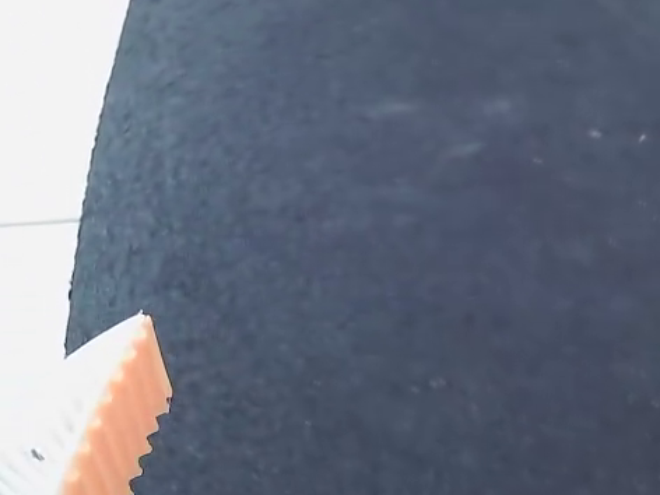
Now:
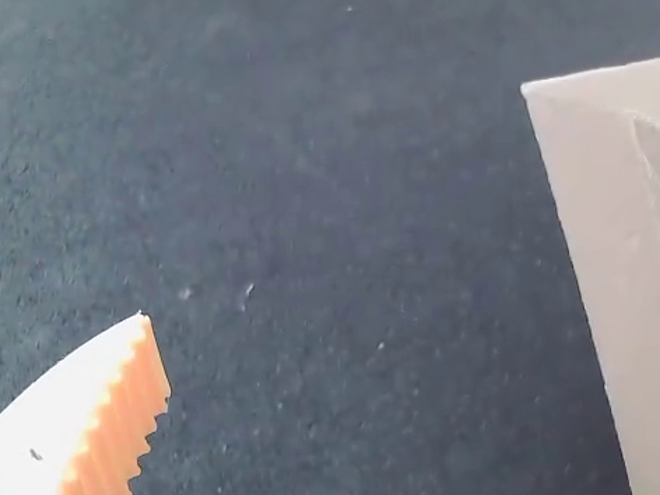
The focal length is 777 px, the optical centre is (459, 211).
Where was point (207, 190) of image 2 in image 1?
[612, 68]
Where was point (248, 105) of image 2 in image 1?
[641, 17]
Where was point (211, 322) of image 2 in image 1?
[612, 155]
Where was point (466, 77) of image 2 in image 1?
out of view
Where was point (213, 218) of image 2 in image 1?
[617, 87]
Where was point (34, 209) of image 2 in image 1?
[469, 57]
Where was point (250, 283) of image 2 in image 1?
[643, 134]
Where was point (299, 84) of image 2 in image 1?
out of view
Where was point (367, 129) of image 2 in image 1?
out of view
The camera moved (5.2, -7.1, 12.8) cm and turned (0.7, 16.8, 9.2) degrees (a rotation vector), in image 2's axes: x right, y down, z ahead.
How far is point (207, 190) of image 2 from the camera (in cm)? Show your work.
Same point in image 1: (612, 68)
Lens distortion: too large to triangulate
Estimated depth ~ 31.0 cm
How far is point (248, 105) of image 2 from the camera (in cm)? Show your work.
Same point in image 1: (641, 17)
Lens distortion: too large to triangulate
Estimated depth ~ 33.3 cm
